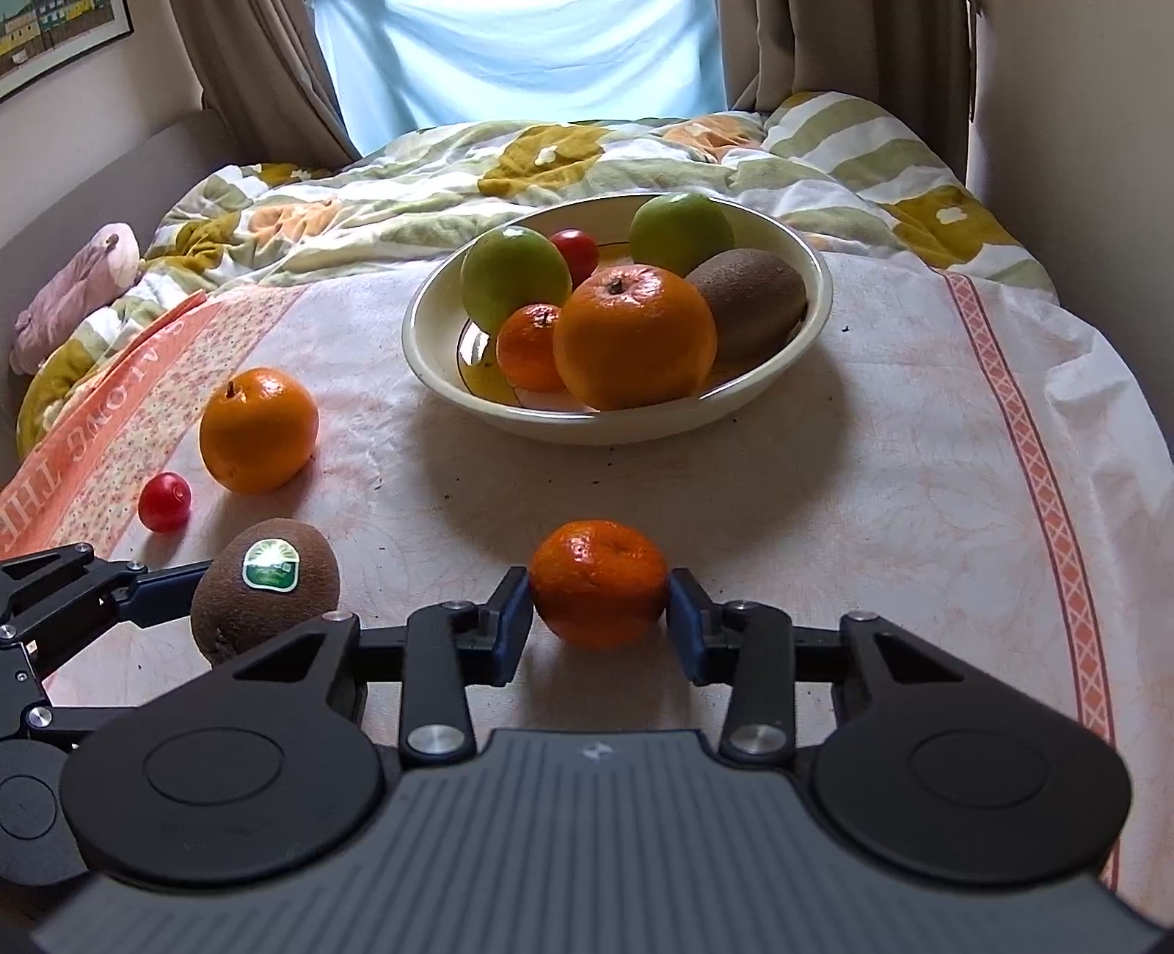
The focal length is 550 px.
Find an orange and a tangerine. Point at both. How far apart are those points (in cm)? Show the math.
Orange: pixel (596, 574), depth ≈ 12.5 cm
Tangerine: pixel (633, 332), depth ≈ 17.4 cm
Offset across the image ≈ 6.8 cm
Depth offset = 17.4 - 12.5 = 4.9 cm
Total distance = sqrt(offset across the image^2 + depth offset^2) = sqrt(6.8^2 + 4.9^2) = 8.4 cm
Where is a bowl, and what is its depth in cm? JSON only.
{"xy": [442, 343], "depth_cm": 25.5}
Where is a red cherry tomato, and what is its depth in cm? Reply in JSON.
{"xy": [165, 501], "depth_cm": 21.2}
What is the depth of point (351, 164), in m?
1.37
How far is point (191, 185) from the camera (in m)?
1.10
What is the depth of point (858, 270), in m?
0.28
